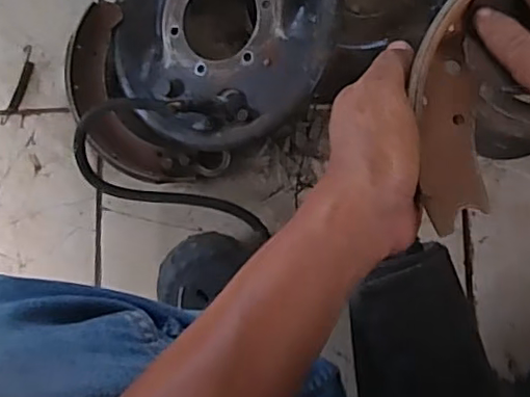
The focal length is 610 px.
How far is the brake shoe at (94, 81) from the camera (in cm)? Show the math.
Edges: (91, 3), (178, 182)
Physical size across the line of sight: about 22.4 cm
Apparent size = sqrt((178 - 91)^2 + (182 - 3)^2) = 199 px
Distance from the camera = focal length * physical size / apparent size = 610 * 22.4 / 199 = 68.7 cm
